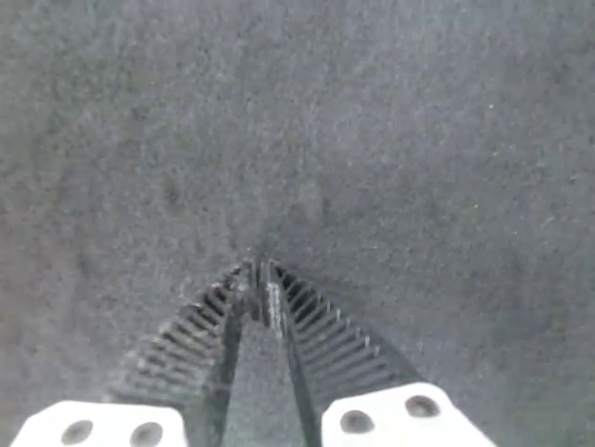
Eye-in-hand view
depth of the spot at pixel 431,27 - 4.4in
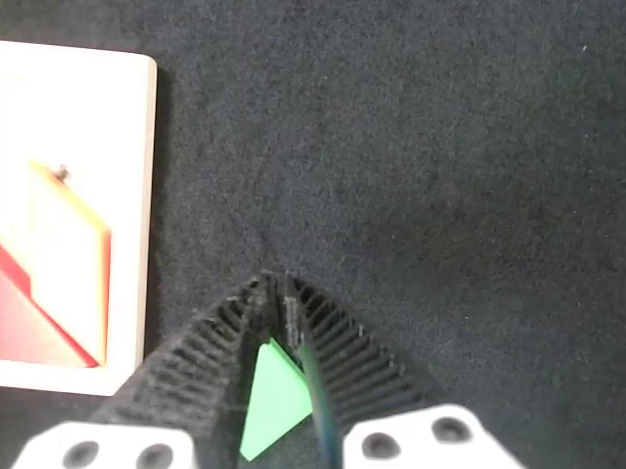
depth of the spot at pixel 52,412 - 6.8in
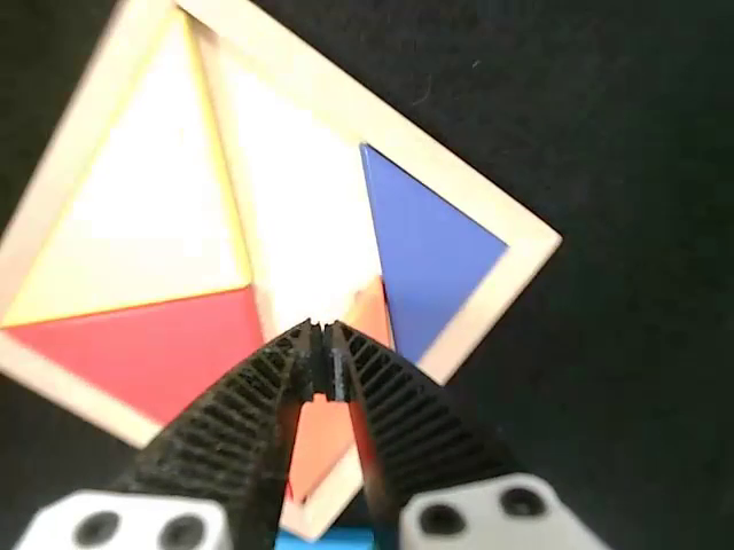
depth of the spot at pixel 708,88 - 5.5in
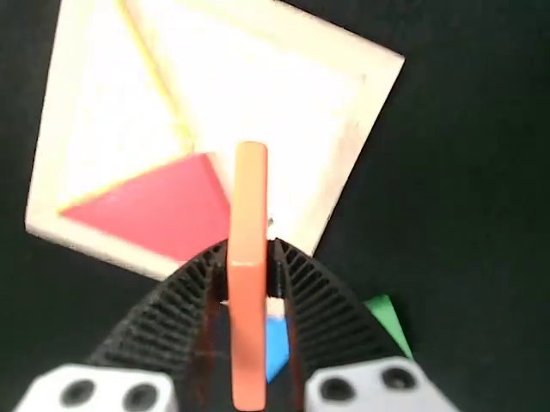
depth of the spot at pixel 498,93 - 6.0in
